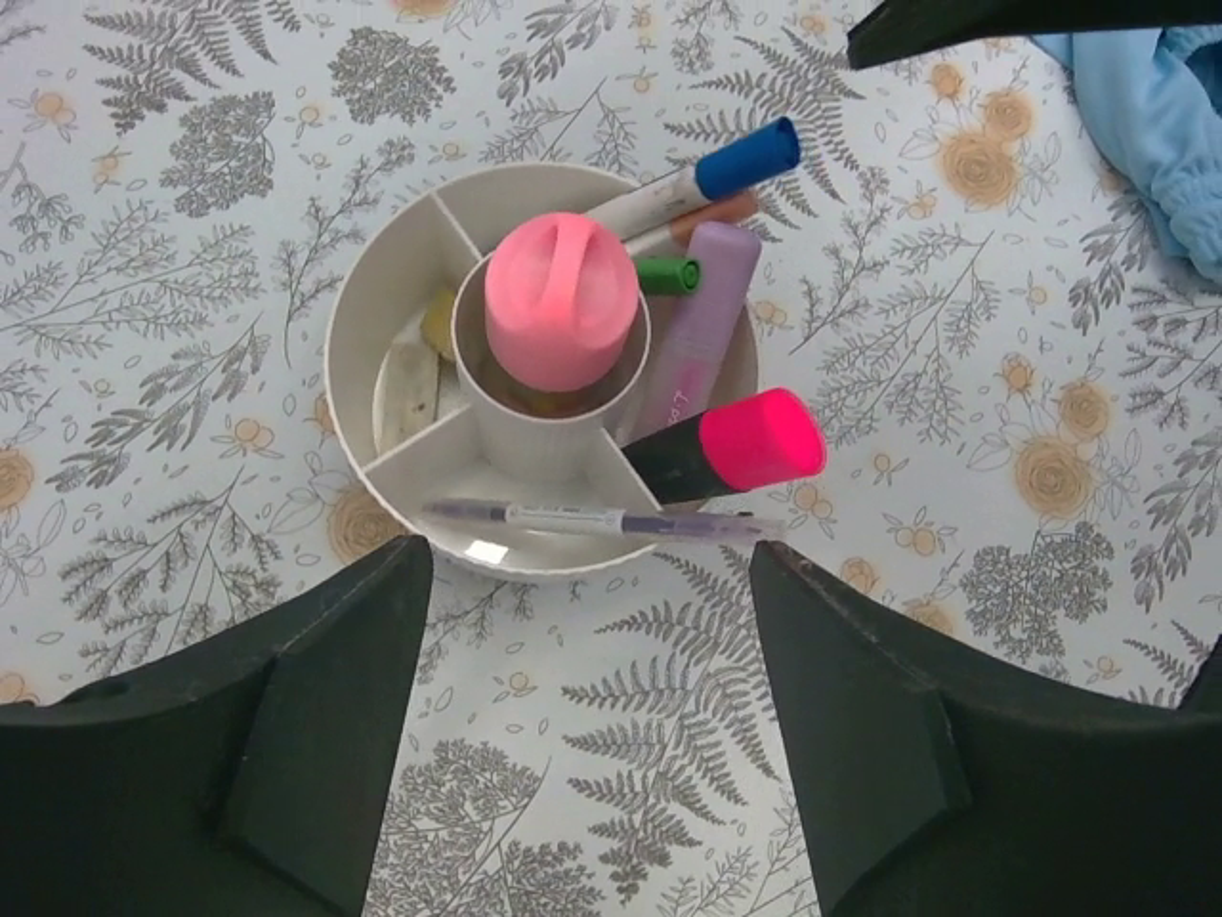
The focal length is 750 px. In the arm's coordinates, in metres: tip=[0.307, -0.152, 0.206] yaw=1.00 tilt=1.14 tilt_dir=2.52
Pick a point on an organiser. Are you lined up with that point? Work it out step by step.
Organiser: pixel (434, 243)
Spot straight below the gripper: (548, 616)
Gap right in the picture ≈ -0.049 m
Gap up in the picture ≈ 0.131 m
Picture right, in the arm's axes = (cos(yaw), sin(yaw)) = (cos(1.00), sin(1.00)) = (0.540, 0.841)
Picture up, in the arm's axes = (-sin(yaw), cos(yaw)) = (-0.841, 0.540)
Move = gap right × picture right + gap up × picture up = -0.049 × (0.540, 0.841) + 0.131 × (-0.841, 0.540) = (-0.137, 0.030) m
Goal = tip + move = (0.307, -0.152) + (-0.137, 0.030) = (0.170, -0.122) m
Length of the move = √((-0.137)² + 0.030²) = 0.140 m
Lined up (within 0.02 m)? 0.140 ≥ 0.02, so no
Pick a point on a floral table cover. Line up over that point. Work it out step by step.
Floral table cover: pixel (969, 304)
Spot straight below the gripper: (548, 616)
Gap right in the picture ≈ 0.213 m
Gap up in the picture ≈ 0.159 m
Picture right, in the arm's axes = (cos(yaw), sin(yaw)) = (cos(1.00), sin(1.00)) = (0.540, 0.841)
Picture up, in the arm's axes = (-sin(yaw), cos(yaw)) = (-0.841, 0.540)
Move = gap right × picture right + gap up × picture up = 0.213 × (0.540, 0.841) + 0.159 × (-0.841, 0.540) = (-0.019, 0.265) m
Goal = tip + move = (0.307, -0.152) + (-0.019, 0.265) = (0.288, 0.113) m
Length of the move = √((-0.019)² + 0.265²) = 0.266 m
Already lined up (within 0.02 m)? 0.266 ≥ 0.02, so no
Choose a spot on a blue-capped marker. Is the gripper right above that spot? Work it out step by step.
Blue-capped marker: pixel (766, 153)
Spot straight below the gripper: (548, 616)
Gap right in the picture ≈ 0.057 m
Gap up in the picture ≈ 0.129 m
Picture right, in the arm's axes = (cos(yaw), sin(yaw)) = (cos(1.00), sin(1.00)) = (0.540, 0.841)
Picture up, in the arm's axes = (-sin(yaw), cos(yaw)) = (-0.841, 0.540)
Move = gap right × picture right + gap up × picture up = 0.057 × (0.540, 0.841) + 0.129 × (-0.841, 0.540) = (-0.078, 0.118) m
Goal = tip + move = (0.307, -0.152) + (-0.078, 0.118) = (0.229, -0.034) m
Length of the move = √((-0.078)² + 0.118²) = 0.141 m
Lined up (within 0.02 m)? 0.141 ≥ 0.02, so no
